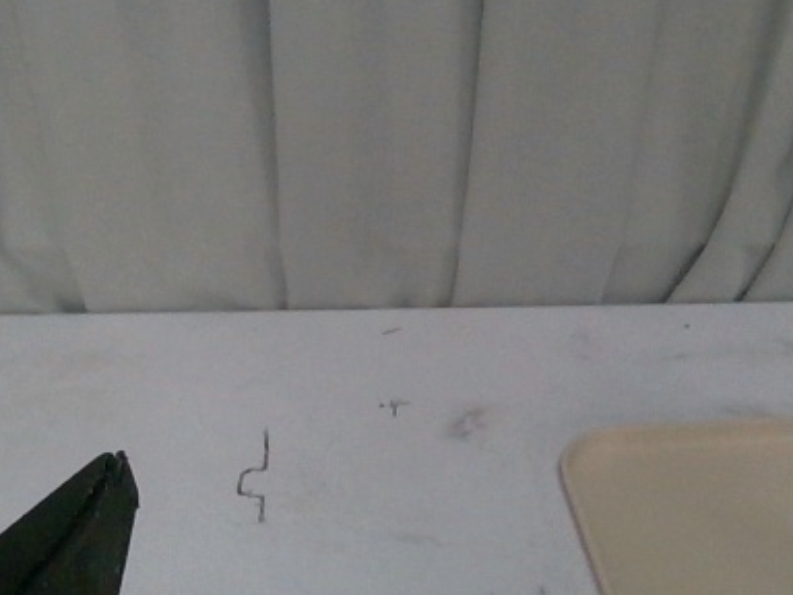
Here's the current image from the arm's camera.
how far do the fingers have to go forward to get to the beige rectangular plastic tray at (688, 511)
Use centimetres. 23.8 centimetres
What left-right and up-down translation of the end effector aligns it with the beige rectangular plastic tray, leaving depth alone, in centimetres? 15.6 centimetres right, then 25.0 centimetres down
